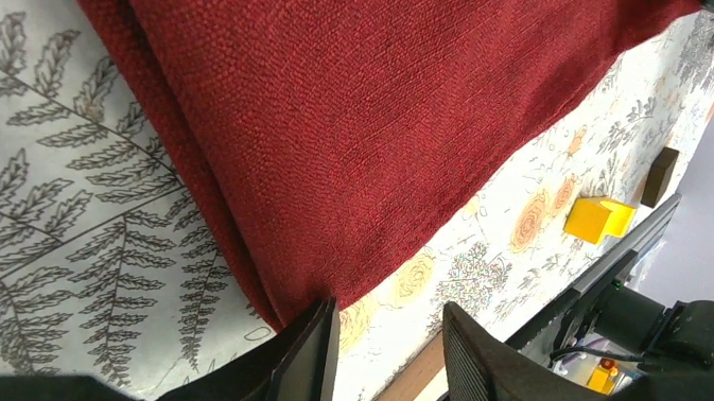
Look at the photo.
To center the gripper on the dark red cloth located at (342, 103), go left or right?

Going by the photo, left.

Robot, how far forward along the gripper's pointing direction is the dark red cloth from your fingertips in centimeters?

That'd be 1.8 centimetres.

